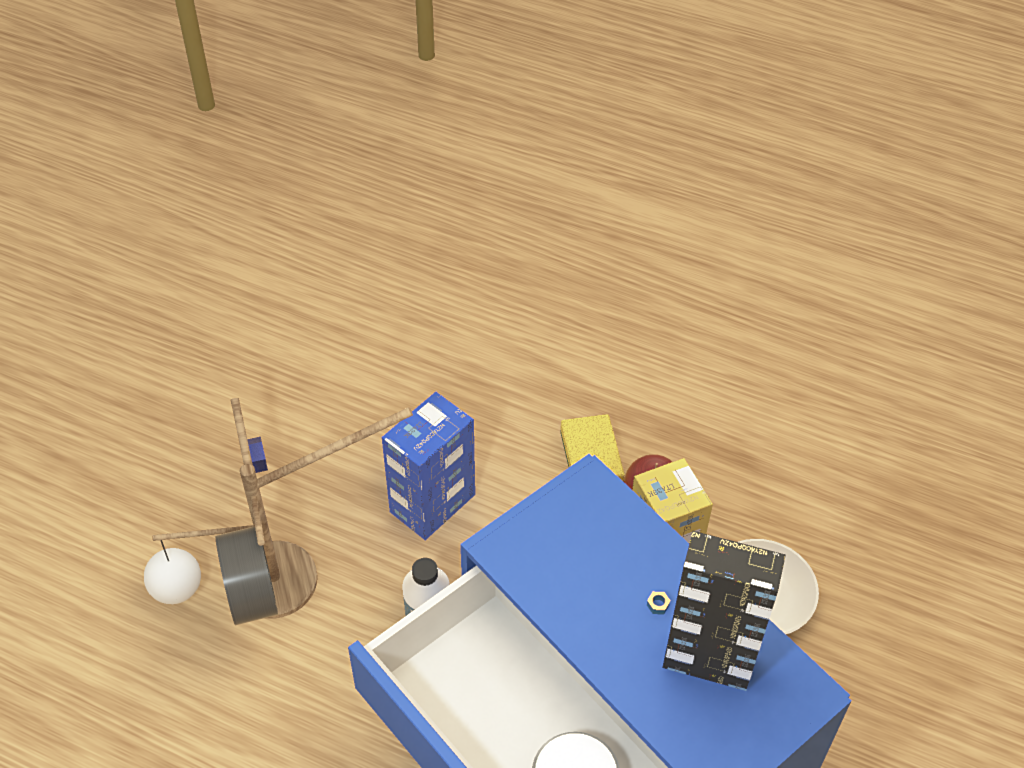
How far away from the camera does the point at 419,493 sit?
1.698 m

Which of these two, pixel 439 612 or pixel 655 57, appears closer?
pixel 439 612

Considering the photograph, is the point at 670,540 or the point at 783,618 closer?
the point at 670,540

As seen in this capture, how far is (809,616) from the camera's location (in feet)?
5.522

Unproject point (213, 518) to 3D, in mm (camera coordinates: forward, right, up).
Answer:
(1798, -385, -174)

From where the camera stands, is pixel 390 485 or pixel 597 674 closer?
pixel 597 674

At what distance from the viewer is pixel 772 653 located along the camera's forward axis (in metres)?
1.331

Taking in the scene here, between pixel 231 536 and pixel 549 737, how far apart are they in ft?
1.363

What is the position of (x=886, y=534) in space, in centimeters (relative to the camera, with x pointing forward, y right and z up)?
(179.3, 48.2, -19.4)

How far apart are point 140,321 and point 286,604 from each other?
1.745 ft

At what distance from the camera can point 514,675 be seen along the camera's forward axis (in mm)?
1425

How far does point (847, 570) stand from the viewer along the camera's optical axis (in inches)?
69.28

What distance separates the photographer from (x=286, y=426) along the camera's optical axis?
189.0cm

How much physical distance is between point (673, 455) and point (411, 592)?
0.438 m

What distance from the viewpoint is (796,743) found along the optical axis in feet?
4.183

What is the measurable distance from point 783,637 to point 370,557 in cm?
61.1

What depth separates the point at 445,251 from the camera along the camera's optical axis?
2092 millimetres
